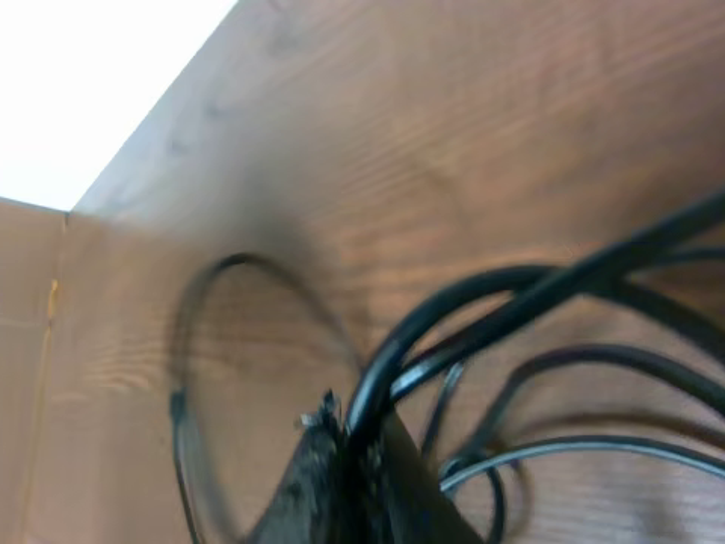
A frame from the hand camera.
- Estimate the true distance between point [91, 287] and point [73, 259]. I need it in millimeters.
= 168
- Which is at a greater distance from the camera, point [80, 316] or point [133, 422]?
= point [80, 316]
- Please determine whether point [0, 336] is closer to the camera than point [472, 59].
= No
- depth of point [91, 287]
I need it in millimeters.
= 664
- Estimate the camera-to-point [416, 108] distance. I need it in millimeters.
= 241
